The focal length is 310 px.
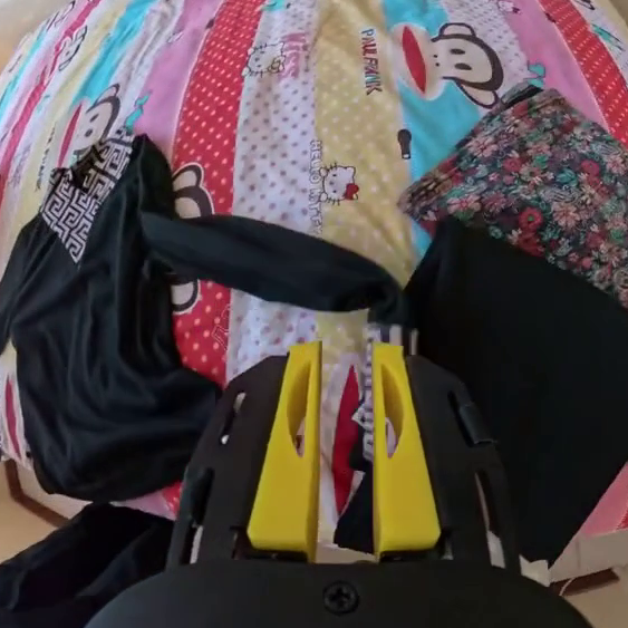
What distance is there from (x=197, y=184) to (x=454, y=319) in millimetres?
389

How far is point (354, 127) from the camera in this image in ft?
1.262

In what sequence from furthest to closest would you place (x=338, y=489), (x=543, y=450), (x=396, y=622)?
(x=338, y=489), (x=543, y=450), (x=396, y=622)

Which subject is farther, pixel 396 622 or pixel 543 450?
pixel 543 450

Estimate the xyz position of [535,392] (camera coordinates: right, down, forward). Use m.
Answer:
(0.221, 0.072, 0.257)

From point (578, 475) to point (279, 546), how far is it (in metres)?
0.361

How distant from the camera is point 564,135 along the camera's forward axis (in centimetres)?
29.5

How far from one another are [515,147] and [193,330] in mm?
476

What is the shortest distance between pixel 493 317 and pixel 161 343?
1.328 feet

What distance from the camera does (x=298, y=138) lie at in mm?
406

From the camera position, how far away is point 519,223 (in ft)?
0.986

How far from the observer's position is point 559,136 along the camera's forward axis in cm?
29.7

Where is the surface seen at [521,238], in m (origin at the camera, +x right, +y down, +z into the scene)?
(0.227, -0.091, 0.298)

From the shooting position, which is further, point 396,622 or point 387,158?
point 387,158

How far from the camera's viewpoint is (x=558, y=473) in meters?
0.238

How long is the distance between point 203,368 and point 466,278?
1.085ft

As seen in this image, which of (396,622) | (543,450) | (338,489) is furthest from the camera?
(338,489)

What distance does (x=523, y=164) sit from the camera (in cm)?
30.9

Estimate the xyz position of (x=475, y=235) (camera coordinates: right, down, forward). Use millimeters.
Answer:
(162, -83, 290)

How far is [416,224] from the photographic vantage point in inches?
13.94

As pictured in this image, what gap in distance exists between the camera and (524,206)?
0.984 ft

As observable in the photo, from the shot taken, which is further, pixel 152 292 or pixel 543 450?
pixel 152 292

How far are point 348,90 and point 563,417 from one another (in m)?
0.493
